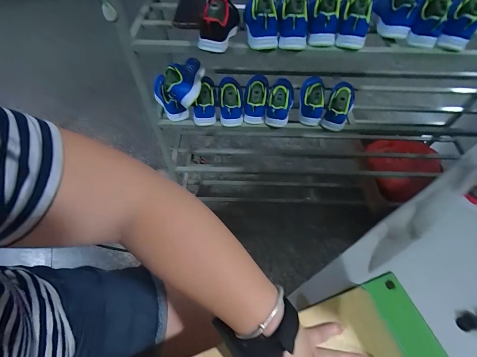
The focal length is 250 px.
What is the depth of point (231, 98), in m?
0.691
